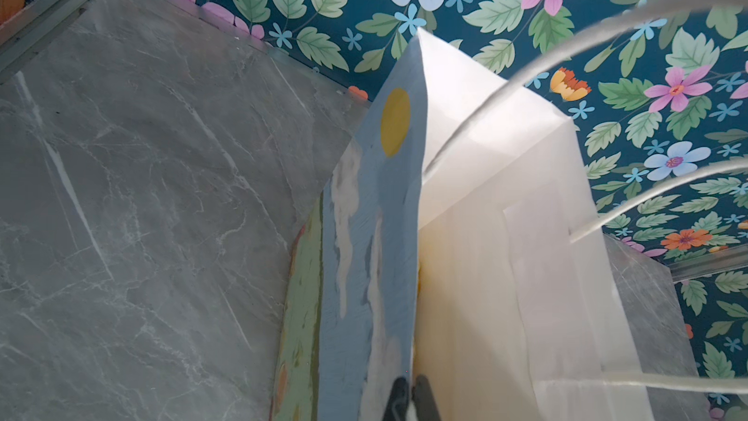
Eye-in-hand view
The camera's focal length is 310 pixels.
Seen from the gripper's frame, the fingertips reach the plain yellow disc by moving 0.007 m to the left, 0.062 m up and 0.086 m forward.
